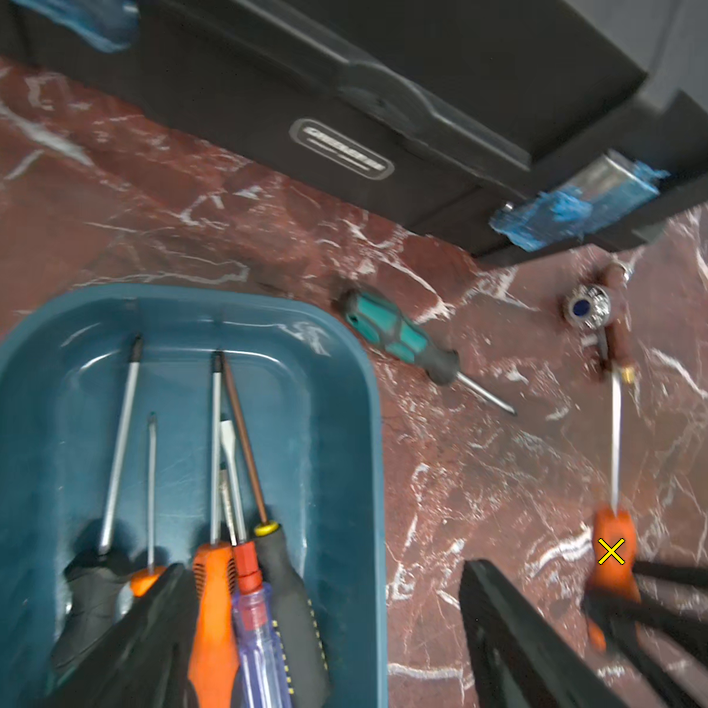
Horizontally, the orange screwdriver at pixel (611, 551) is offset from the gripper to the right.
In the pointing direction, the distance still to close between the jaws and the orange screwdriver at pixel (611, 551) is 7 cm.
